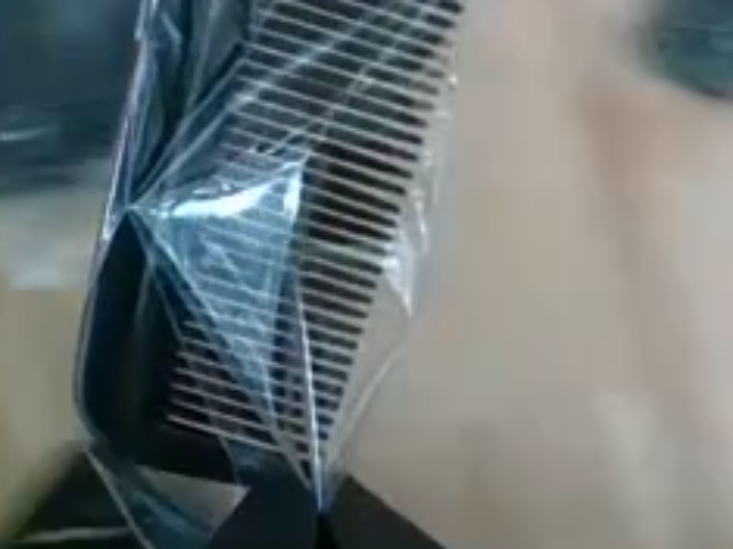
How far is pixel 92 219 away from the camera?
8.45 inches

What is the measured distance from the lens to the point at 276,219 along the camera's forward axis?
10.5 centimetres

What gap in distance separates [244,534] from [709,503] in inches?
5.82

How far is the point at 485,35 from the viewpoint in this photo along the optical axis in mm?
222

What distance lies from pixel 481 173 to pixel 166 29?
0.404ft

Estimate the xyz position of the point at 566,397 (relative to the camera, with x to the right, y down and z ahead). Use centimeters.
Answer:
(4.0, 2.5, 21.2)

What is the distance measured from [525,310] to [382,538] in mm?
130

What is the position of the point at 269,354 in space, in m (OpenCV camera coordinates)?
(-0.010, 0.008, 0.105)

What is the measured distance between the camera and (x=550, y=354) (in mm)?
213

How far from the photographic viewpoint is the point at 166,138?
103 millimetres

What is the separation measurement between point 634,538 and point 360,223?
129 millimetres

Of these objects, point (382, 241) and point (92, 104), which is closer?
point (382, 241)

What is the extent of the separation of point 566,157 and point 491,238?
23 millimetres

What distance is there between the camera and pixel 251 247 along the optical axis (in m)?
0.105

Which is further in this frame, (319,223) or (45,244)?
(45,244)

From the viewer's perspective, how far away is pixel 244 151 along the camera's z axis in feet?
0.342

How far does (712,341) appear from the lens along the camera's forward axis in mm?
214

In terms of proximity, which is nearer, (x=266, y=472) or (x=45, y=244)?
(x=266, y=472)

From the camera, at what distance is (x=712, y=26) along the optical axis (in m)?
0.221

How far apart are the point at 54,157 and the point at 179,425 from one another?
4.73 inches

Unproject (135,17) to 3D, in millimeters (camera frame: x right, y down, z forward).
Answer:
(-49, -53, 211)
